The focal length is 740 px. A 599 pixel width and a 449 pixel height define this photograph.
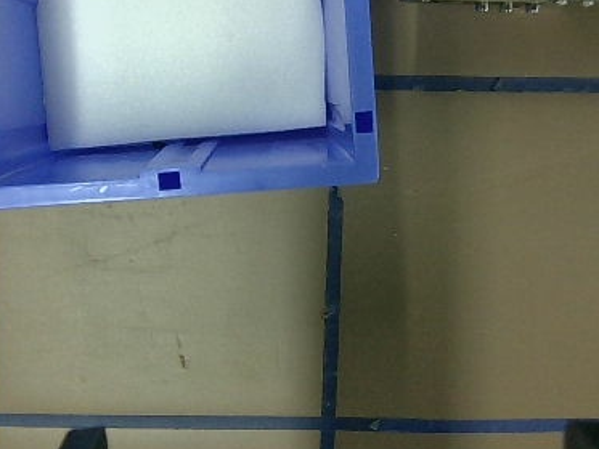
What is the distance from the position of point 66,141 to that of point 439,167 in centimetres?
24.1

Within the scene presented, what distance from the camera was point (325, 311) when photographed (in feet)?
1.695

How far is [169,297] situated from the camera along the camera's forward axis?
510mm

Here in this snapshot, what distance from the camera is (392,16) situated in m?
0.475

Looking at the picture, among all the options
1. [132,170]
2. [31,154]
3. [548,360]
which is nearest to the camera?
[132,170]

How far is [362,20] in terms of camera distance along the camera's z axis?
35.0cm

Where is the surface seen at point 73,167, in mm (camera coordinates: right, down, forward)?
(-126, -32, 408)

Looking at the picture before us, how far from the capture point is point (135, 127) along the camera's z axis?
44.5 centimetres

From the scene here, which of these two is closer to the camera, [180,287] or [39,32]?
[39,32]

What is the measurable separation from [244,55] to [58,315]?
0.731 feet

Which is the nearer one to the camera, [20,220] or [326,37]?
[326,37]

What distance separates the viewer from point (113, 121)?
44.3 cm

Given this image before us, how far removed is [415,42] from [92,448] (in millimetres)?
397

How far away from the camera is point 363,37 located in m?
0.351

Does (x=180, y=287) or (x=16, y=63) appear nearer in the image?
(x=16, y=63)

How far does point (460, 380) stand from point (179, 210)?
0.228m

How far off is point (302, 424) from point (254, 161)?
0.234 meters

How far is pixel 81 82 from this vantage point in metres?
0.438

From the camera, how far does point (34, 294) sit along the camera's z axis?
0.507m

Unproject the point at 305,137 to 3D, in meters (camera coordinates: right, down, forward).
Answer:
(0.004, -0.053, 0.449)

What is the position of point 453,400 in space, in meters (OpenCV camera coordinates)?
(0.108, 0.123, 0.534)

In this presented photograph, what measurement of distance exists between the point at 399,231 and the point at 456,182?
51mm

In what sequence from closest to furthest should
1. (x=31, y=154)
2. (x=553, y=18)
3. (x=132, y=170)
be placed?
(x=132, y=170)
(x=31, y=154)
(x=553, y=18)
